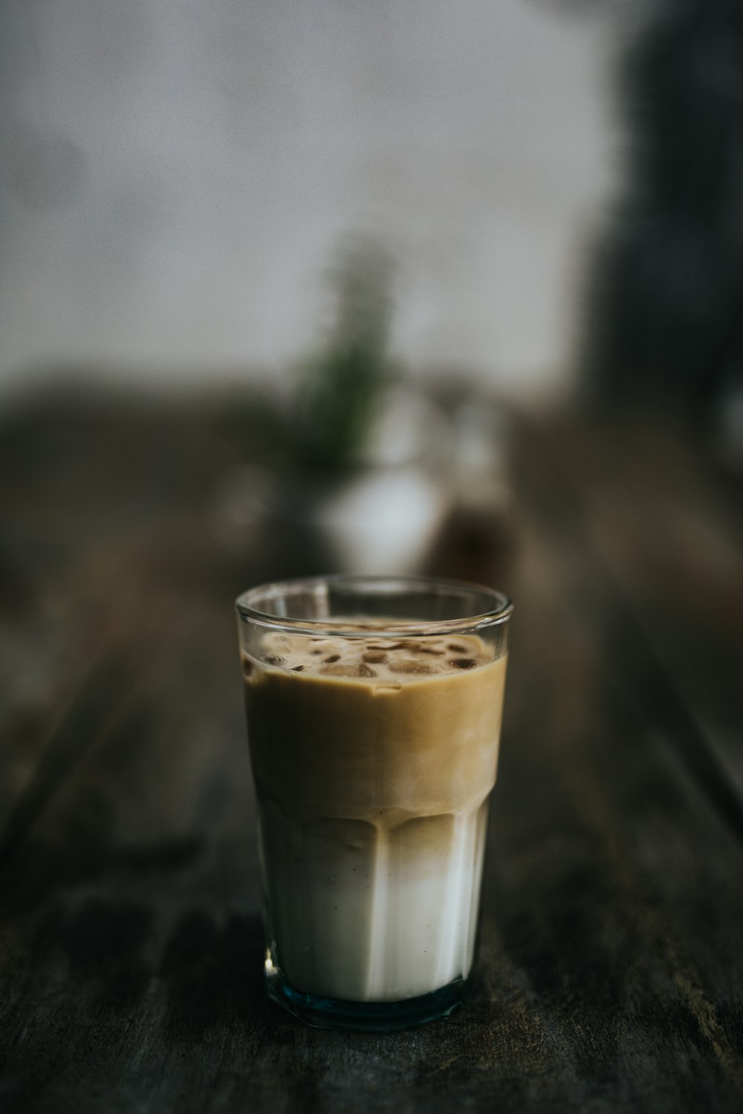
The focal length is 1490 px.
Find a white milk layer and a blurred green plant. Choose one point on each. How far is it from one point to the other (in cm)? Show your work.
White milk layer: pixel (373, 900), depth ≈ 45.6 cm
Blurred green plant: pixel (345, 365), depth ≈ 97.7 cm
Offset across the image ≈ 23.2 cm
Depth offset = 97.7 - 45.6 = 52.1 cm
Distance = sqrt(offset across the image^2 + depth offset^2) = sqrt(23.2^2 + 52.1^2) = 57.0 cm
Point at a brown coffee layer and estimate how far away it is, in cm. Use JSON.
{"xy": [373, 726], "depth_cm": 44.0}
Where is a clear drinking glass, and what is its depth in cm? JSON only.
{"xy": [373, 786], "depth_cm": 44.4}
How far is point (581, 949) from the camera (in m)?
0.493
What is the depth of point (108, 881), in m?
0.540
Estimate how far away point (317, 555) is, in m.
0.948
